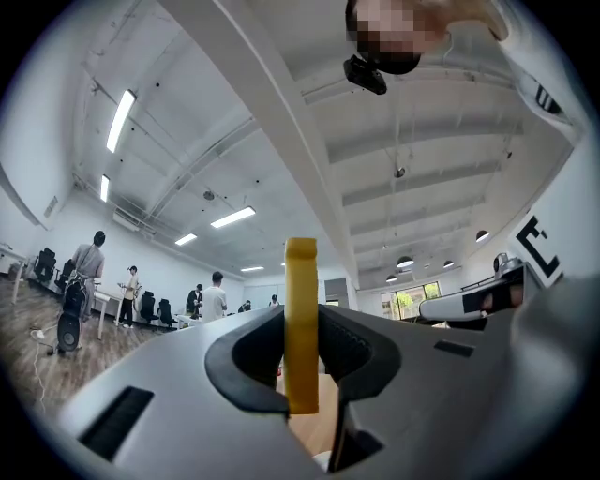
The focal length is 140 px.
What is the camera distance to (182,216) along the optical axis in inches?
144.27

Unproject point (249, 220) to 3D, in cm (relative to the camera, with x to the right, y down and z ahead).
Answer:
(-148.5, -52.2, 417.9)

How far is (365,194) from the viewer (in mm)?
3436

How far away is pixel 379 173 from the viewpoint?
287.8cm

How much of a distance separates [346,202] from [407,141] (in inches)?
79.62

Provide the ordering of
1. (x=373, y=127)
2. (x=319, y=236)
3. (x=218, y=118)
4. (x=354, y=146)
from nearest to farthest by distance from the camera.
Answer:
(x=218, y=118)
(x=373, y=127)
(x=354, y=146)
(x=319, y=236)

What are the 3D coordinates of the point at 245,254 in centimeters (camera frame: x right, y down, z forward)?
(-242.6, 76.7, 619.3)

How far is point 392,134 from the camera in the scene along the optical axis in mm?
2015

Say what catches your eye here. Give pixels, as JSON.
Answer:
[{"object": "bread", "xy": [301, 322]}]

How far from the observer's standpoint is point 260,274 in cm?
666.1

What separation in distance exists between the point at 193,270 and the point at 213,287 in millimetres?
3750

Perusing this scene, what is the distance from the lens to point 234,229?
14.762 feet

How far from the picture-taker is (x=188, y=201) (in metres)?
3.182

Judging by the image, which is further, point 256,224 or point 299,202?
point 256,224

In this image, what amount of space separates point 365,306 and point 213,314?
667.2cm

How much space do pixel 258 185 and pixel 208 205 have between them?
1633 millimetres

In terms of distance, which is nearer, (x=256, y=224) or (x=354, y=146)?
(x=354, y=146)

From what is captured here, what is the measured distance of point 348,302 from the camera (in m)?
5.101
